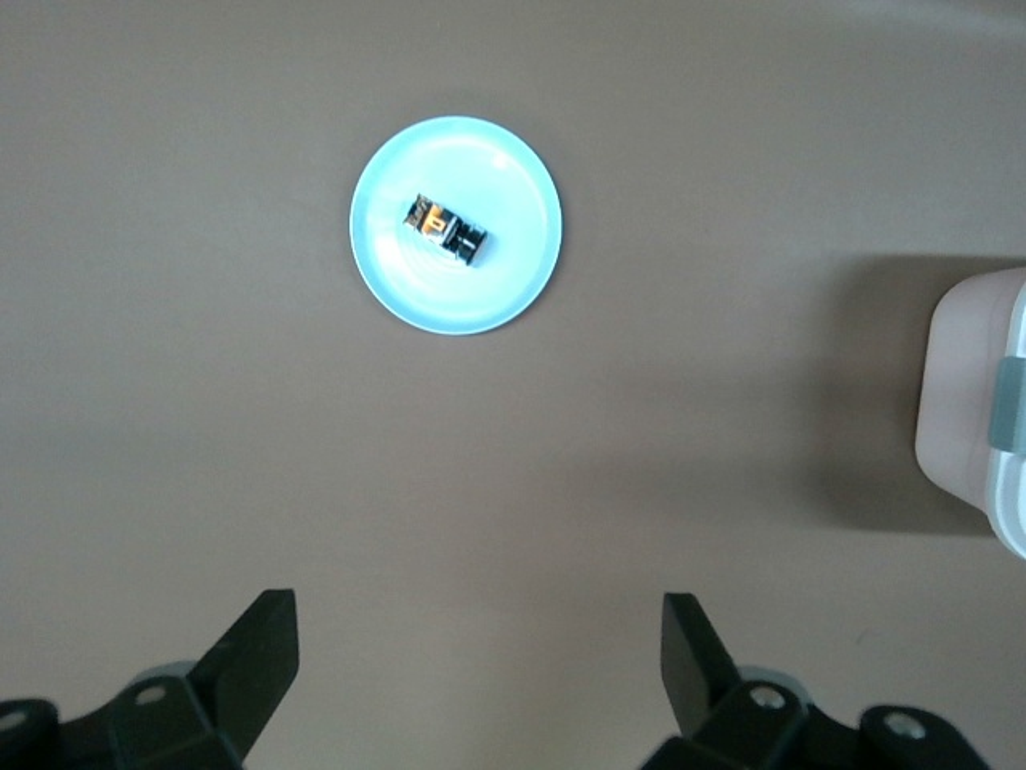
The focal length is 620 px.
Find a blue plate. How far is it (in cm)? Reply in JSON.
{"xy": [468, 164], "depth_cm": 54.3}
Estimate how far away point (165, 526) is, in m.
0.60
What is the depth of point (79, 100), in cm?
55.2
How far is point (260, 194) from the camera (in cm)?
56.0
